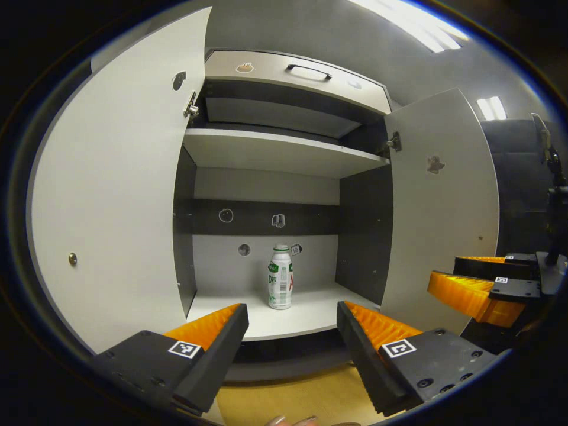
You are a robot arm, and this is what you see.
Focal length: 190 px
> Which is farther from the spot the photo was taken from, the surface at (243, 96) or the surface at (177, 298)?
The surface at (243, 96), by depth.
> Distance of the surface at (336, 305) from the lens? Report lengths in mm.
Depth: 469 mm.
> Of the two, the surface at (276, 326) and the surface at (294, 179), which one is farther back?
the surface at (294, 179)
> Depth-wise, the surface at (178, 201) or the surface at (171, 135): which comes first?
The surface at (171, 135) is nearer the lens.
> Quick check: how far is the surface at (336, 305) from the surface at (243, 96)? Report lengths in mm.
They're about 686 mm apart.
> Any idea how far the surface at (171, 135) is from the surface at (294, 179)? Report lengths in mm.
That's roughly 446 mm.
